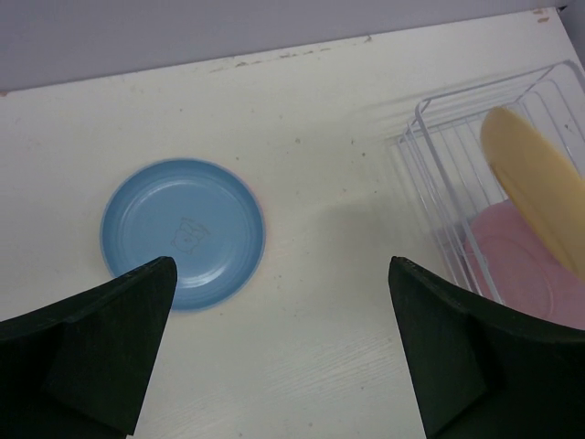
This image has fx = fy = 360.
Input: Where the blue plate at x=184, y=230 is the reference, is the pink plate at x=521, y=269 right or left of it in the photo?
Output: Right.
Input: With a forward move of 10 cm, do the fingertips end up beyond where they'd be level with the blue plate at x=184, y=230? (yes/no)
Output: No.
